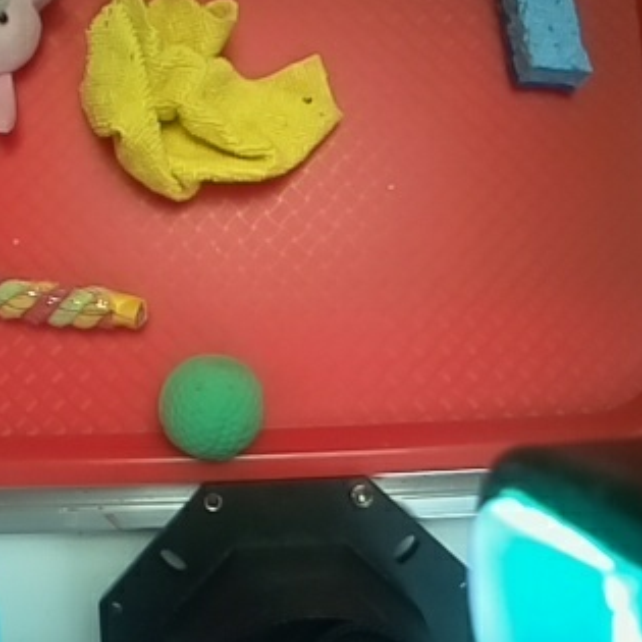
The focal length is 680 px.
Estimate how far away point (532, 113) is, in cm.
29.9
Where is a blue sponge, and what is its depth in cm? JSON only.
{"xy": [541, 9], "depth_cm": 28.3}
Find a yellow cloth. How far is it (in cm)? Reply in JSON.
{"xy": [198, 98], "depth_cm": 26.2}
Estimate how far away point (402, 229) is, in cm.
29.3
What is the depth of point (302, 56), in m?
0.294
